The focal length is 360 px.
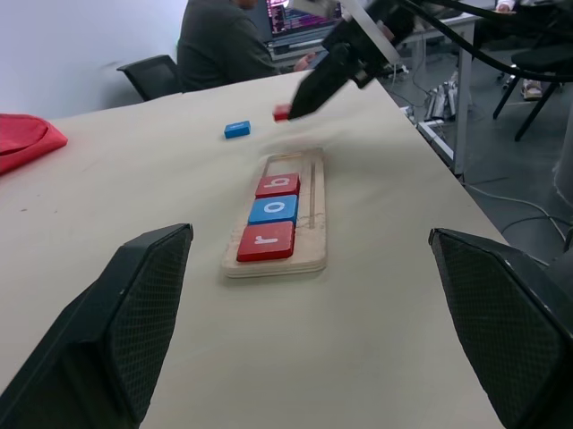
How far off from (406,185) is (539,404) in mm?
212

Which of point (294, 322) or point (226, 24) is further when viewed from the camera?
point (226, 24)

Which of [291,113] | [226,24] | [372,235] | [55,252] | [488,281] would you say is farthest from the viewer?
[226,24]

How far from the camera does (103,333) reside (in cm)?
5.7

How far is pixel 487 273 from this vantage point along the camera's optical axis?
75 millimetres

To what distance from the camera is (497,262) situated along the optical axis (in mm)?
73

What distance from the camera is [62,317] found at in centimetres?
6.1

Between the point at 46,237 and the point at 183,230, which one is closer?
the point at 183,230

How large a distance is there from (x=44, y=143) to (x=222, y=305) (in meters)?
0.497

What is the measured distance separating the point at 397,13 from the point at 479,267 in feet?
0.813

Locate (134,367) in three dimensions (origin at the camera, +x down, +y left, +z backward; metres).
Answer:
(0.028, 0.028, -0.066)

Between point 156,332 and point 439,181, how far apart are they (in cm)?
23.6

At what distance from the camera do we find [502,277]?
0.070 meters

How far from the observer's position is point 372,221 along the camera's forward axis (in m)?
0.230

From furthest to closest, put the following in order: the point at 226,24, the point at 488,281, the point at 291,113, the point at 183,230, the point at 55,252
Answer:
1. the point at 226,24
2. the point at 291,113
3. the point at 55,252
4. the point at 183,230
5. the point at 488,281

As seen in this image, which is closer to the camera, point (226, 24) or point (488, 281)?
point (488, 281)

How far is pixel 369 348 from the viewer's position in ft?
0.484

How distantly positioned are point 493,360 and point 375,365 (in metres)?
0.073

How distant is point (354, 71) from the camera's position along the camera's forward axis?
0.968 feet

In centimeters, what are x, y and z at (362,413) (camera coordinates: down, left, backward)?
(7.0, -2.7, -12.5)

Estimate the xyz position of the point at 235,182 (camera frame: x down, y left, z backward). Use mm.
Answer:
(-31, 45, -319)

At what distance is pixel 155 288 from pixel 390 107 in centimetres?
40.3

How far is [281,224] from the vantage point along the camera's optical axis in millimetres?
223
